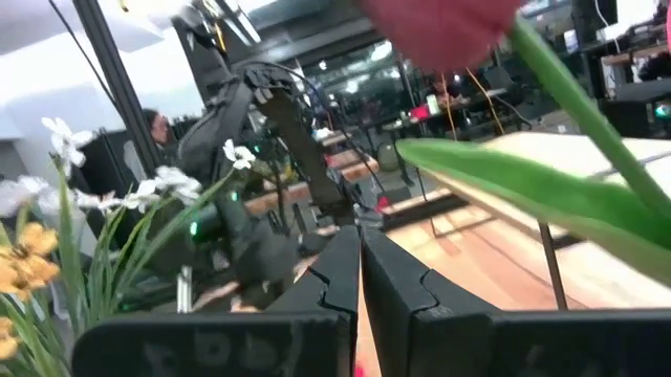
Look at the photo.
(1) Next: the point at [287, 48] or the point at [621, 189], which is closer to the camera?
[A] the point at [621, 189]
[B] the point at [287, 48]
Solution: A
(2) Compute the depth of the point at [540, 155] in camera coordinates.
[A] 21 centimeters
[B] 45 centimeters
Solution: B
(3) Tell me the distance between the point at [334, 45] and the point at [94, 47].
[A] 188 centimeters
[B] 588 centimeters
[C] 275 centimeters
[D] 402 centimeters
Solution: D
(4) Which is farther from the spot the photo was taken from, the point at [94, 47] or the point at [334, 45]?
[A] the point at [94, 47]
[B] the point at [334, 45]
Solution: B
(5) Give me the range from the camera to the point at [19, 149].
[A] 72 centimeters
[B] 156 centimeters
[C] 342 centimeters
Solution: C
(6) How distant is the point at [540, 155] from the point at [17, 58]?
[A] 456 centimeters
[B] 761 centimeters
[C] 164 centimeters
[D] 274 centimeters
Solution: A
(7) How far off is the point at [17, 58] from whoever took this picture?
[A] 83 centimeters
[B] 165 centimeters
[C] 329 centimeters
Solution: C
